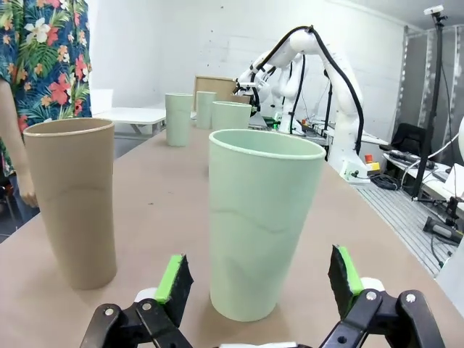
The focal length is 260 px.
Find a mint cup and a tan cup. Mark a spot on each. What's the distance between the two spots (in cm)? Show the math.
Mint cup: at (264, 221), depth ~ 17.7 cm
Tan cup: at (70, 199), depth ~ 18.6 cm
Gap in the image plane ~ 15.5 cm
Depth gap = 18.6 - 17.7 = 0.9 cm
Total distance = sqrt(gap in the image plane**2 + depth gap**2) = sqrt(15.5**2 + 0.9**2) = 15.5 cm
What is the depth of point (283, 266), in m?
0.21
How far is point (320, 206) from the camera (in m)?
0.49
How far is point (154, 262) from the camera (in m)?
0.29
